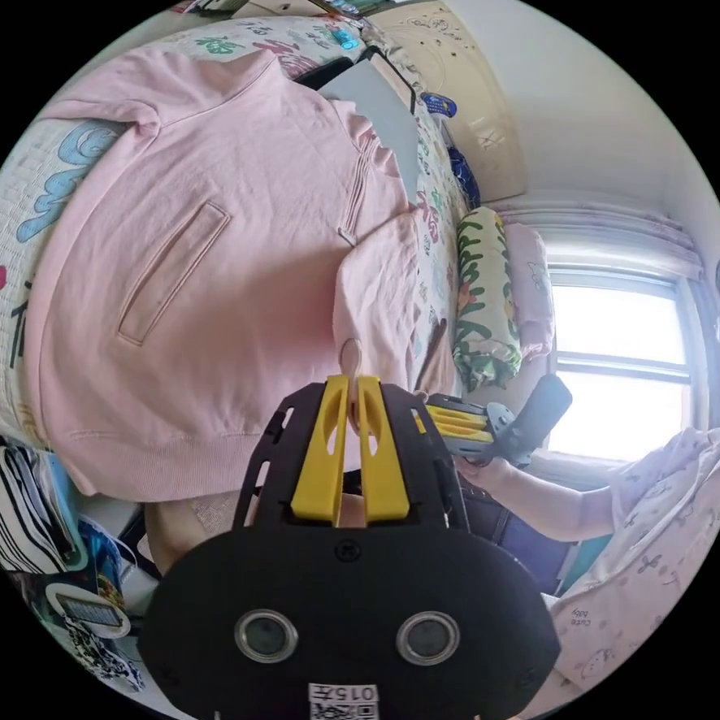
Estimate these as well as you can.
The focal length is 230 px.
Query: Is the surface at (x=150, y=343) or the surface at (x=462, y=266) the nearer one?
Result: surface at (x=150, y=343)
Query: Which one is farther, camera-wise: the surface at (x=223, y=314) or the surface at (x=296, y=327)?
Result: surface at (x=296, y=327)
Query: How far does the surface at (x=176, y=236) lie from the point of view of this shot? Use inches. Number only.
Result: 7.0
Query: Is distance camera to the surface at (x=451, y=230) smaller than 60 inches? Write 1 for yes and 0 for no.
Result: 1
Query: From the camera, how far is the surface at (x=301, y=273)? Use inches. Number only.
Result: 12.4
